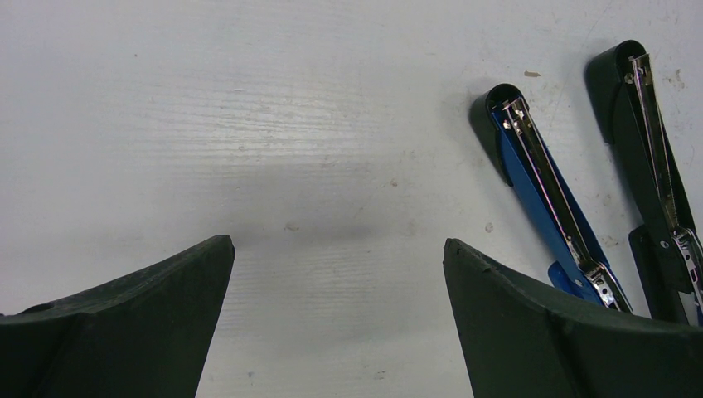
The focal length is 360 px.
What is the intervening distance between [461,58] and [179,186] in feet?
0.639

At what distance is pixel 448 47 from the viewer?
0.233 meters

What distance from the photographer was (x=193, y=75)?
205 mm

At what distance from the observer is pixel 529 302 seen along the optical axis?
0.266ft

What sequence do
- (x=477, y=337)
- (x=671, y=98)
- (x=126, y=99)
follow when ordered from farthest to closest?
(x=671, y=98) > (x=126, y=99) > (x=477, y=337)

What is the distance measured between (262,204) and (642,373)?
19.4 cm

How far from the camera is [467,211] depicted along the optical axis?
24.7 centimetres

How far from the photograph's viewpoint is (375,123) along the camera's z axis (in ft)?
0.749

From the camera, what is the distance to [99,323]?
0.232 ft

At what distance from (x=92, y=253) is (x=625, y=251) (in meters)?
0.371

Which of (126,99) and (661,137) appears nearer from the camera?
(126,99)

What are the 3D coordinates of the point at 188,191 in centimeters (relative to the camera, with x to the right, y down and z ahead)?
(-9.4, -0.7, 21.0)

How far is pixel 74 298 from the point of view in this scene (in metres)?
0.080

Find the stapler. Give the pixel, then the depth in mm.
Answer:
(543, 195), 230 mm

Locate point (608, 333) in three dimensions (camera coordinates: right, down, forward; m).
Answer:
(0.040, 0.020, 0.055)

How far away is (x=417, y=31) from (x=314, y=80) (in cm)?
7.4

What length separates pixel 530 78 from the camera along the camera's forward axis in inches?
9.71
